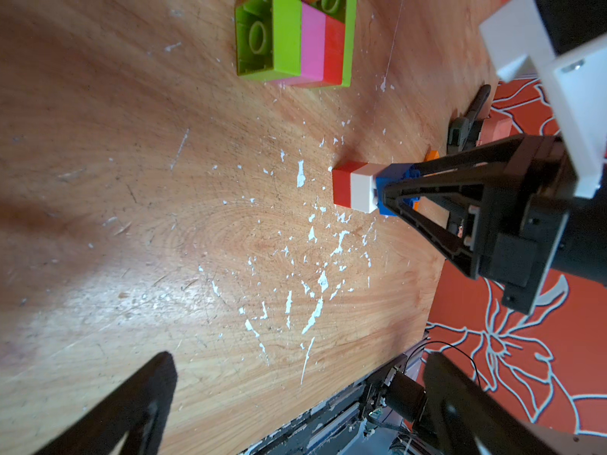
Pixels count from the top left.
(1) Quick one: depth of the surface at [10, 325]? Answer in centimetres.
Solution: Estimated at 9.8cm.
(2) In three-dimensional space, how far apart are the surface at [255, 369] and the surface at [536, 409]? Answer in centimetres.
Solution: It comes to 75.7cm.
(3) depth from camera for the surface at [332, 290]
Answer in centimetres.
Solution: Its depth is about 27.9cm.
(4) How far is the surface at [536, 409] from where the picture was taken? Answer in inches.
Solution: Somewhere near 24.1in.
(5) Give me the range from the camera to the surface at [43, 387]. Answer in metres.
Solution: I'd say 0.111m.
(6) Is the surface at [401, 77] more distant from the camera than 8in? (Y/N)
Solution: Y
